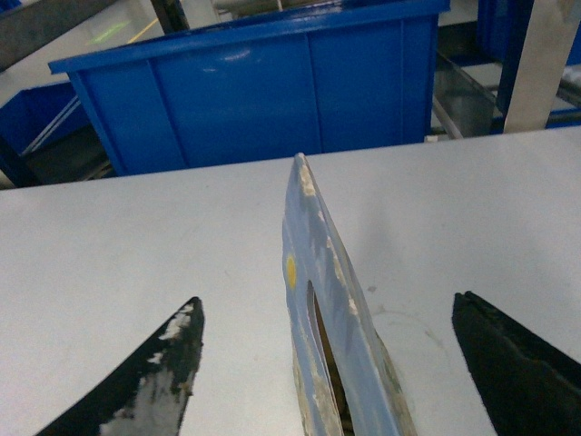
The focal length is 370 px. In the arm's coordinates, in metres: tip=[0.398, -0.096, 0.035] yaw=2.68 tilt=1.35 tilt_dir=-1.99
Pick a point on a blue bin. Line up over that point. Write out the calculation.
Blue bin: pixel (273, 86)
Spot straight below the gripper: (330, 309)
Offset right in the picture: about -0.050 m
Offset up in the picture: about 0.366 m
Picture right, in the arm's axes = (cos(yaw), sin(yaw)) = (cos(2.68), sin(2.68)) = (-0.895, 0.445)
Picture up, in the arm's axes = (-sin(yaw), cos(yaw)) = (-0.445, -0.895)
Move = offset right * picture right + offset up * picture up = -0.050 * (-0.895, 0.445) + 0.366 * (-0.445, -0.895) = (-0.118, -0.350) m
Goal = tip + move = (0.398, -0.096) + (-0.118, -0.350) = (0.280, -0.446) m
Length of the move = sqrt((-0.118)^2 + (-0.350)^2) = 0.369 m
Already lined up (within 0.02 m)? 0.369 >= 0.02, so no
